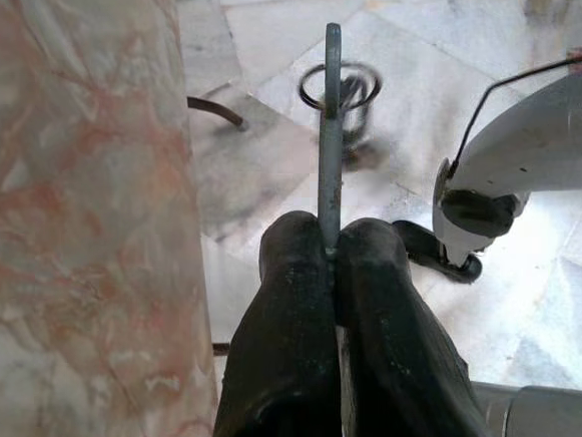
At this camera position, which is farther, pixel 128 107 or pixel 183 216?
pixel 183 216

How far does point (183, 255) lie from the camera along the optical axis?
1.722ft

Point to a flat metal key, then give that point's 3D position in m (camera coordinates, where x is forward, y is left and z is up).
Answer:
[329, 121], at (0.097, -0.009, 0.023)

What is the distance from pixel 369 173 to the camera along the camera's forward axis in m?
0.835

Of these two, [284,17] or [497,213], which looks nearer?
[497,213]

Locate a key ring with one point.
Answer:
(339, 85)

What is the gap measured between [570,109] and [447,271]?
0.489 meters

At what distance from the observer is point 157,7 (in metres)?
0.595

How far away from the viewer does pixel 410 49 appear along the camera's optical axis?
2.932 ft

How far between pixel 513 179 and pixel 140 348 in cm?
38.9

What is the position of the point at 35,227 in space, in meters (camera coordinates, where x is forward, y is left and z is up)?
(0.279, 0.177, -0.006)

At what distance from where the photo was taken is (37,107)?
30.2 centimetres

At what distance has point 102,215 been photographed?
1.183 ft

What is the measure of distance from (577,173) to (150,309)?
0.407m

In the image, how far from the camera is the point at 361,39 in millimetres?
908

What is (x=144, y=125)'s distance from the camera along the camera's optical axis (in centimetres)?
47.8

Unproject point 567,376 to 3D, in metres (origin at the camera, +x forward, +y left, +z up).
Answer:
(0.727, -0.506, -0.289)

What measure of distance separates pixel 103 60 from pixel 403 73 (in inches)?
25.99

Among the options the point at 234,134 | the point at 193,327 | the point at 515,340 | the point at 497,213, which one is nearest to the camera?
the point at 497,213
